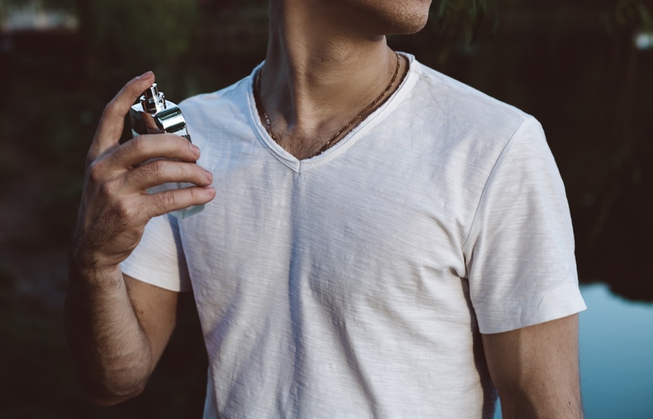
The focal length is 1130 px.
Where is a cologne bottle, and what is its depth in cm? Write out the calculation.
Position in the image: (161, 123)
Edge pixels: (148, 88), (185, 217)
Size in pixels = √((185 - 148)² + (217 - 88)²) = 134 px
True size ≈ 11.3 cm
Depth = focal length · true size / size in pixels = 1130 · 11.3 / 134 = 95.3 cm
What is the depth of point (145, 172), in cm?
92.1
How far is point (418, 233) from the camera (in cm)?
97.8
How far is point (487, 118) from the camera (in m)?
0.99
